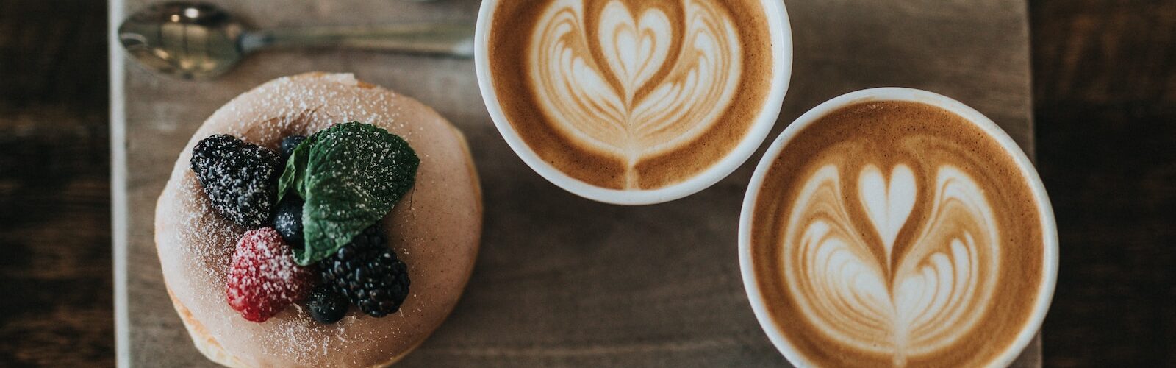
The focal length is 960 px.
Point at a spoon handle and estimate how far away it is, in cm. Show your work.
Pixel: (370, 38)
Endpoints: (241, 38), (472, 38)
Size in pixels = 472 − 241 = 231 px
Actual size ≈ 8.0 cm
Depth = focal length × actual size ÷ size in pixels = 960 × 8.0 ÷ 231 = 33.2 cm
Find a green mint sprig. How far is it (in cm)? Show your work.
Pixel: (346, 183)
Endpoints: (294, 260), (392, 133)
Size in pixels = √((392 − 294)² + (260 − 133)²) = 160 px
Actual size ≈ 4.3 cm
Depth = focal length × actual size ÷ size in pixels = 960 × 4.3 ÷ 160 = 25.8 cm
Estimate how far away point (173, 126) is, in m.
0.333
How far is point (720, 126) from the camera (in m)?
0.278
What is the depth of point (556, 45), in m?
0.280
